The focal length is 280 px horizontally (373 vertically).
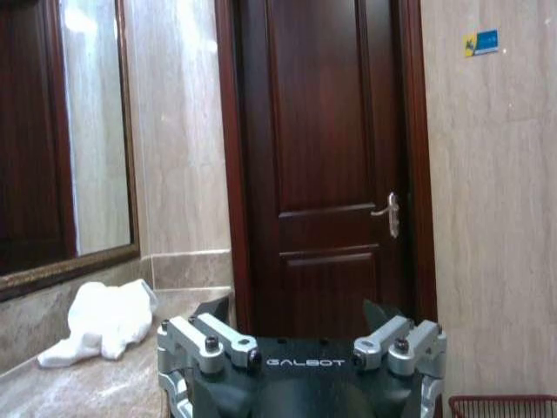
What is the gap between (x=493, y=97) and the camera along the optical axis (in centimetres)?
110.5

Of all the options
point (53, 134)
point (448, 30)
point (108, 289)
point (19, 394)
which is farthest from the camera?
point (53, 134)

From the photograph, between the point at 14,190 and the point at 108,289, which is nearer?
the point at 108,289

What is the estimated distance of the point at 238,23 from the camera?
1.290m

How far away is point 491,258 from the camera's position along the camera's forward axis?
3.683ft

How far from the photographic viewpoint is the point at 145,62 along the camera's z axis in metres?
1.293

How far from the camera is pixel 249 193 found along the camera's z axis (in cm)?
130.6

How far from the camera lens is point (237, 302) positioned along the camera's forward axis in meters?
1.230

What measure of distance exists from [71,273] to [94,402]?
408 millimetres

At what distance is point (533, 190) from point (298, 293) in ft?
3.260

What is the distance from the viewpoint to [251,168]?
1.329 metres

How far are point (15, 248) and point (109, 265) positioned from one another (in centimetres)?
86.8

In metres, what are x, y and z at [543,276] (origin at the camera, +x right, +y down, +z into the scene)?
(1.026, 0.187, 1.102)

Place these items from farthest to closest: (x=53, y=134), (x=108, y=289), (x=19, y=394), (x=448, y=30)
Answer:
(x=53, y=134)
(x=448, y=30)
(x=108, y=289)
(x=19, y=394)

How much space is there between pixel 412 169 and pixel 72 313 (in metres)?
1.201

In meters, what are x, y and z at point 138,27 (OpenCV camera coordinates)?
(-0.660, -0.640, 1.292)

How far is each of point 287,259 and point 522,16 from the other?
3.893 feet

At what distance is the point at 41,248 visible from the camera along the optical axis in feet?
4.655

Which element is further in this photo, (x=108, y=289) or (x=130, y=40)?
(x=130, y=40)

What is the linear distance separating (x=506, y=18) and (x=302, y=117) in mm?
841

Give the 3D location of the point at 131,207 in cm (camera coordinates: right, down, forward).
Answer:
(-61.1, -1.6, 114.5)

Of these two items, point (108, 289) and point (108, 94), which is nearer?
point (108, 289)

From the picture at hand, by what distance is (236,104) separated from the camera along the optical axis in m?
1.215
